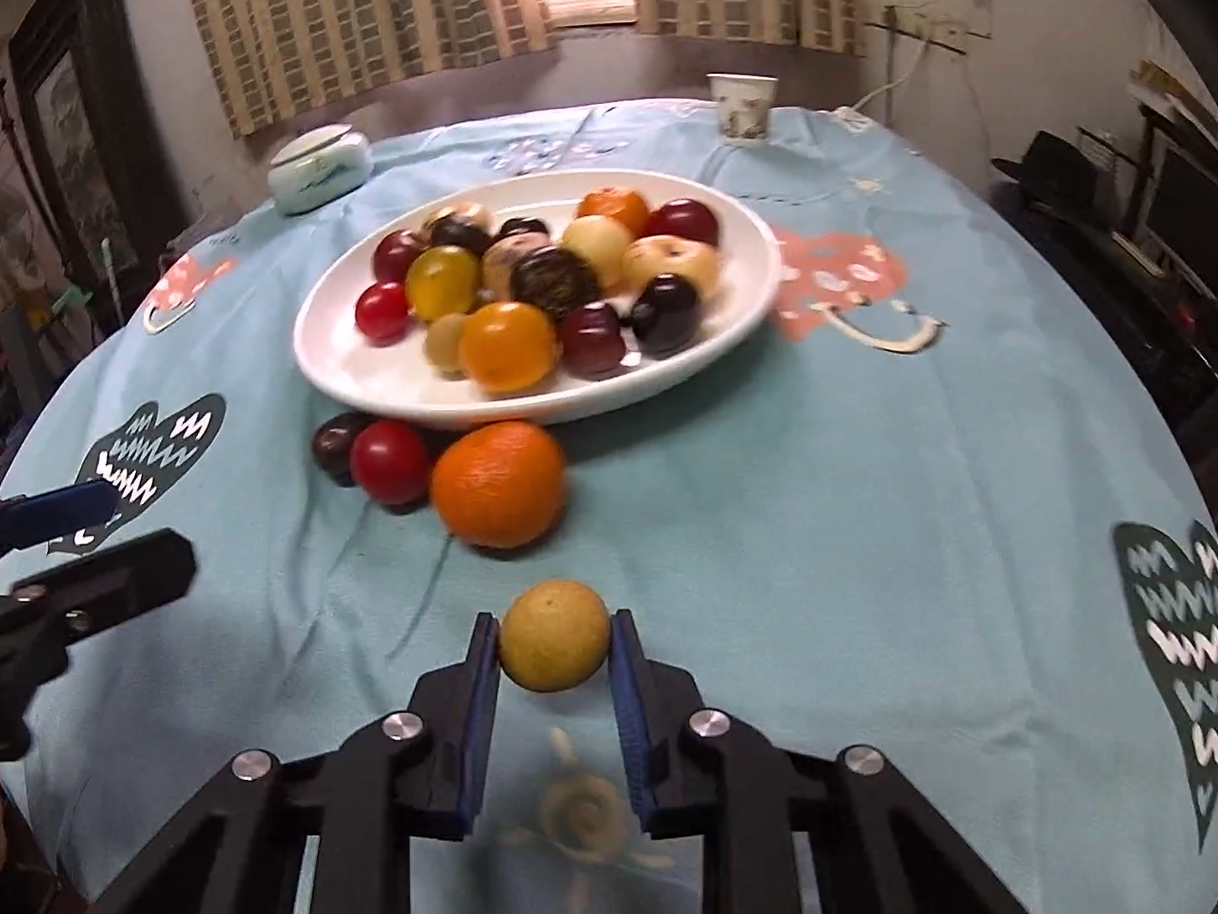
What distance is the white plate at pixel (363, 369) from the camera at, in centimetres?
24.1 cm
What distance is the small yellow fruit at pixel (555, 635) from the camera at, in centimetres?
10.7 cm
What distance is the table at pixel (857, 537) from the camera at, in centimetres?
15.5 cm
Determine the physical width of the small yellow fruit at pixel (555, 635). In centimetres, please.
2.5 cm
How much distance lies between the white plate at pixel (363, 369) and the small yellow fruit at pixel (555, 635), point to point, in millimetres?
190 mm
